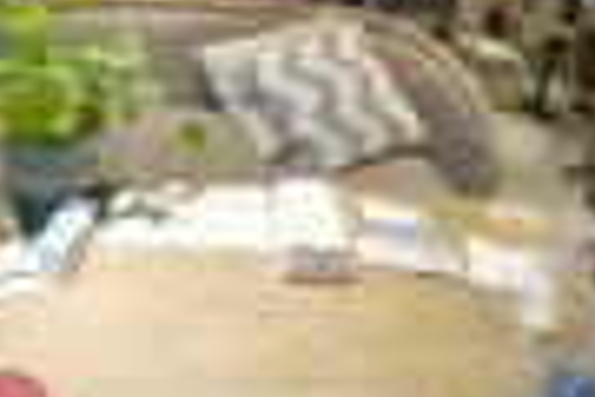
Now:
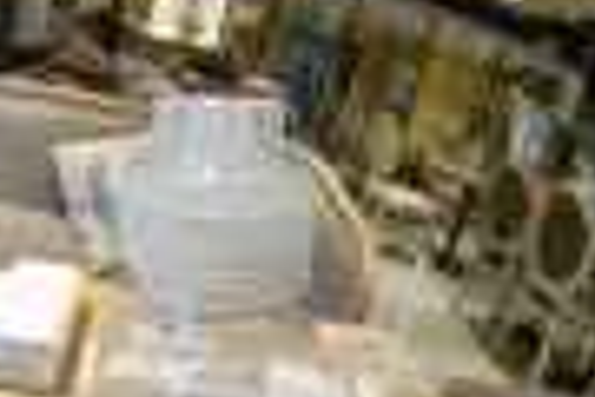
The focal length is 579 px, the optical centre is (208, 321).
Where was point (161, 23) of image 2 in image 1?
out of view
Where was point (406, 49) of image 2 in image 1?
out of view
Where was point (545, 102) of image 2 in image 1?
out of view
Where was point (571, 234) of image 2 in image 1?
out of view
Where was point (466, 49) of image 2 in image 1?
out of view
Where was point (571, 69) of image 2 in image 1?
out of view
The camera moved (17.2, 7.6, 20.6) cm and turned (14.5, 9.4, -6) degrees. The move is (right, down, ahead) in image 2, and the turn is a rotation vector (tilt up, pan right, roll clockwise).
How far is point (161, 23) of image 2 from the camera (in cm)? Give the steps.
In image 1: out of view, so can't triangulate
Depth by eye ≈ 477.9 cm
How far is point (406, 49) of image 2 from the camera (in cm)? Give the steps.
In image 1: out of view, so can't triangulate
Depth by eye ≈ 580.3 cm
